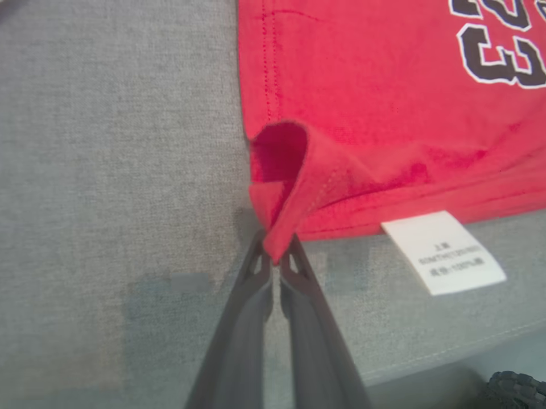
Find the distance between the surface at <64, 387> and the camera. 117 mm.
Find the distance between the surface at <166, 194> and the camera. 126 mm.
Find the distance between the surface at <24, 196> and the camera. 115 mm.
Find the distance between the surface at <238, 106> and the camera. 136 mm.
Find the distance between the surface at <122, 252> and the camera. 121 mm.
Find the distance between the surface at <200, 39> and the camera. 136 mm.
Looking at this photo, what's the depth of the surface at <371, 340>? 153 mm.
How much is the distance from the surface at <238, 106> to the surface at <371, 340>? 141 mm.
